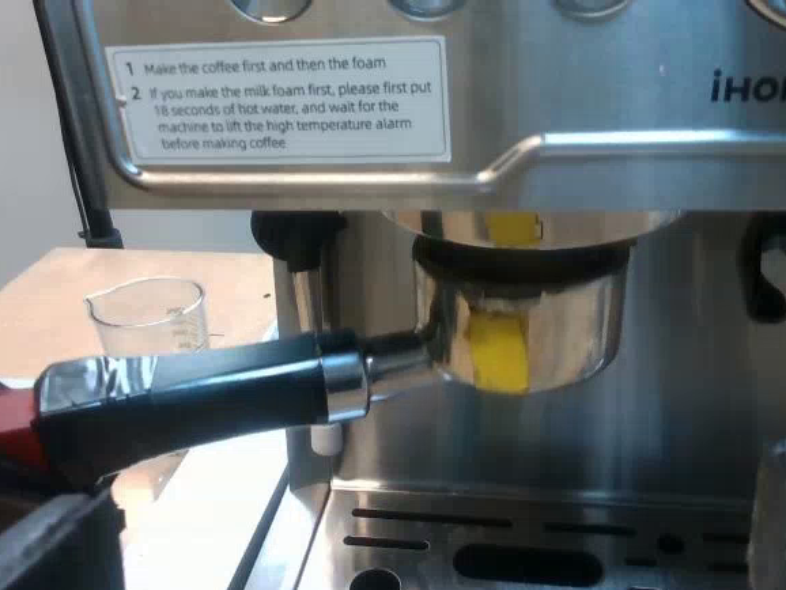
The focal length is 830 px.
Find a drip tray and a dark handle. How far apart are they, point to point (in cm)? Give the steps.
Drip tray: at (407, 571), depth ≈ 31.6 cm
Dark handle: at (112, 413), depth ≈ 20.7 cm
Gap in the image plane ≈ 9.9 cm
Depth gap = 31.6 - 20.7 = 10.9 cm
Straight-line distance = sqrt(gap in the image plane^2 + depth gap^2) = sqrt(9.9^2 + 10.9^2) = 14.7 cm
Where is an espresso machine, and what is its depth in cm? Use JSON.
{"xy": [550, 227], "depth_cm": 19.4}
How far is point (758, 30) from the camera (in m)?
0.153
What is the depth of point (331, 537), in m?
0.333
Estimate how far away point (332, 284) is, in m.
0.316
